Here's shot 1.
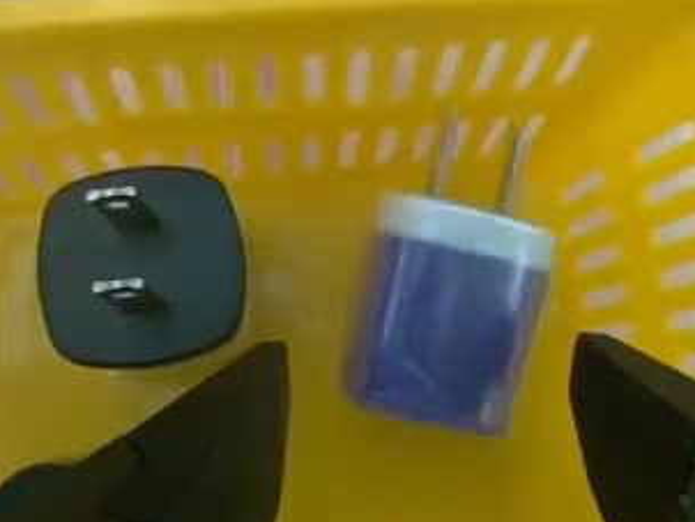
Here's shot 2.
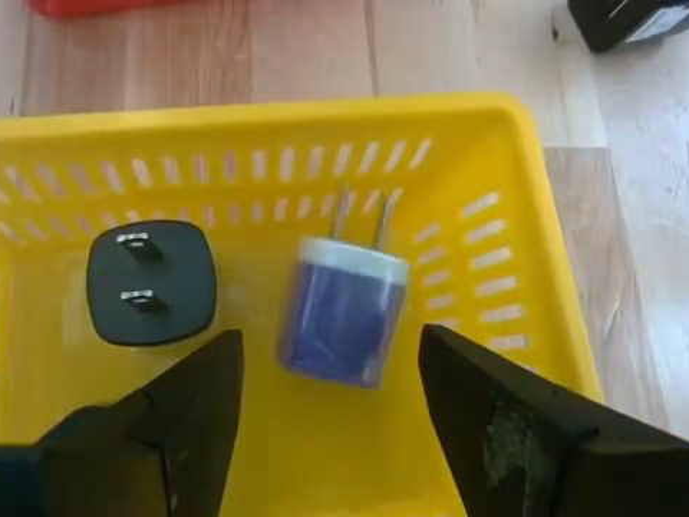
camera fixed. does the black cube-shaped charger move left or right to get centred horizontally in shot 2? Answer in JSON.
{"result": "right"}
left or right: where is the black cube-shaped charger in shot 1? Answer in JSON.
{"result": "left"}
